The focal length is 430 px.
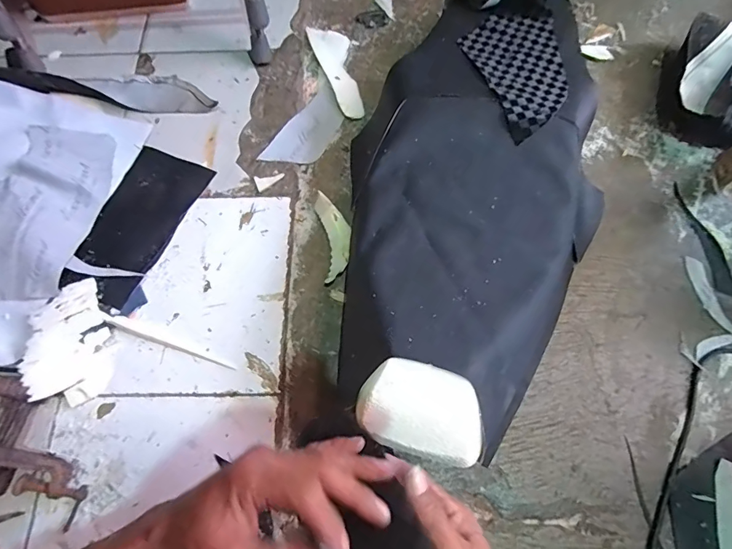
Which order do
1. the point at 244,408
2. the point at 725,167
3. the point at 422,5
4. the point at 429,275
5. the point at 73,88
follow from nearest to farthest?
the point at 429,275 → the point at 244,408 → the point at 725,167 → the point at 73,88 → the point at 422,5

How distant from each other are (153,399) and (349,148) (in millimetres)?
472

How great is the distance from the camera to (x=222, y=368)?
572 mm

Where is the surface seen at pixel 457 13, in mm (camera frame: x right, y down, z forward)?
(144, -411, 673)

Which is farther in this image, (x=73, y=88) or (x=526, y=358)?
(x=73, y=88)

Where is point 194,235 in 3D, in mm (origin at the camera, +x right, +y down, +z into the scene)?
(-255, -58, 635)

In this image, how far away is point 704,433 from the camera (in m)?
0.524

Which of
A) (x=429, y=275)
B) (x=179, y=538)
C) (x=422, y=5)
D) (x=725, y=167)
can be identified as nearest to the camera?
(x=179, y=538)

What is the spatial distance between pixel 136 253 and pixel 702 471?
2.574 feet

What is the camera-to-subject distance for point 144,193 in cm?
65.5

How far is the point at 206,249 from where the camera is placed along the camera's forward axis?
628 millimetres

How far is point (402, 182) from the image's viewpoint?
0.558 metres

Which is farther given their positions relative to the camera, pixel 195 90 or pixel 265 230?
pixel 195 90

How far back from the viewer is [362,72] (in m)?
0.757

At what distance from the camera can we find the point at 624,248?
24.19 inches

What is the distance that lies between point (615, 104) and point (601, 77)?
0.061 metres

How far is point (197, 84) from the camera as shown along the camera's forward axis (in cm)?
73.2

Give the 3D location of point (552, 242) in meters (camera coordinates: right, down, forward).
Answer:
(0.219, -0.037, 0.502)

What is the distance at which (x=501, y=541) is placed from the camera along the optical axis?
500 mm

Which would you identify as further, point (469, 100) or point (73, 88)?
point (73, 88)

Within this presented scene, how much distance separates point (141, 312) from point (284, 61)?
48.9cm

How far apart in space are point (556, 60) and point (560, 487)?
57.5 centimetres

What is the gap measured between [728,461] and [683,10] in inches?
28.43
